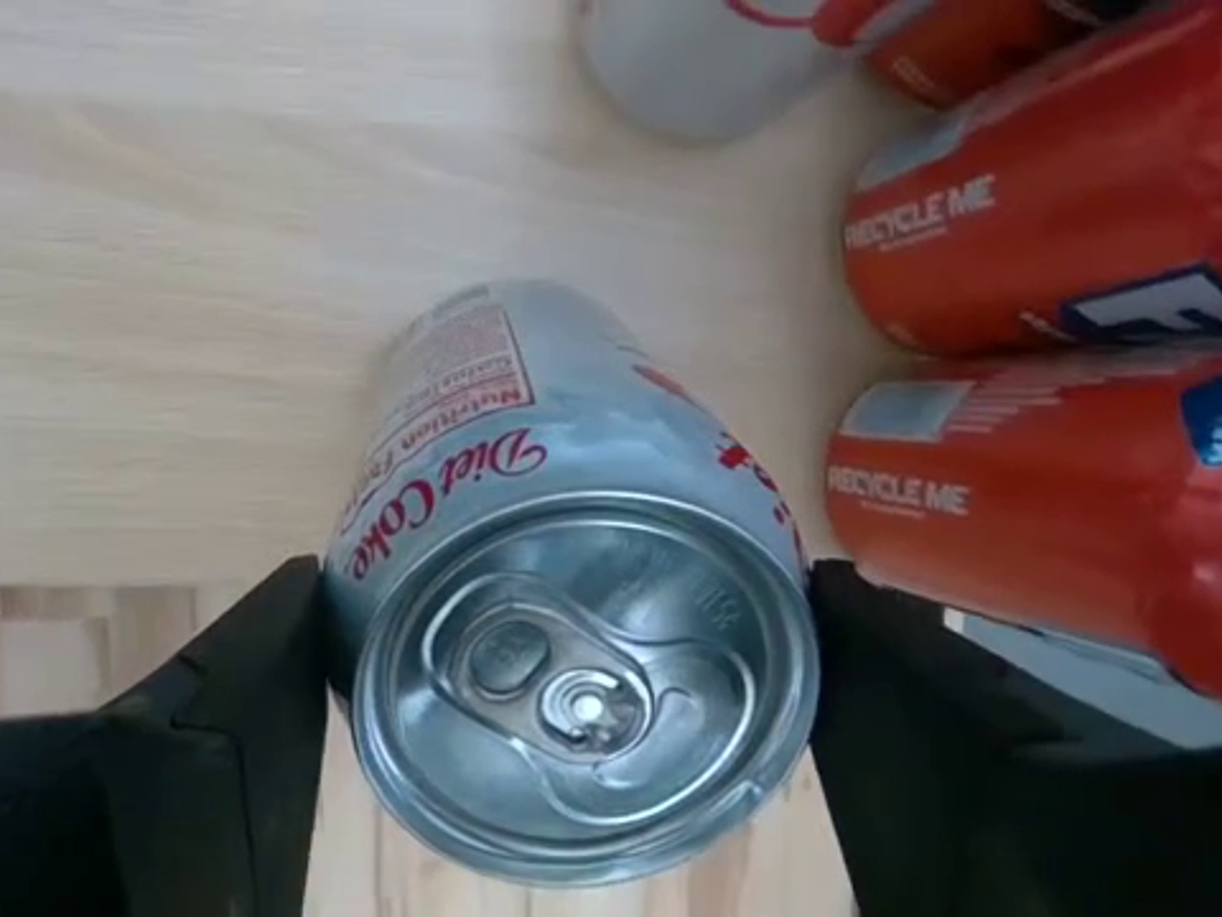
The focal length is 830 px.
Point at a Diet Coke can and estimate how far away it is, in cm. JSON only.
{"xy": [568, 612], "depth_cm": 9.0}
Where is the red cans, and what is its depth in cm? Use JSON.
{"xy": [1062, 177], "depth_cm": 15.2}
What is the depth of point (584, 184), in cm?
21.5
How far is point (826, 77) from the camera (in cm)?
17.8
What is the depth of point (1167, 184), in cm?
13.2
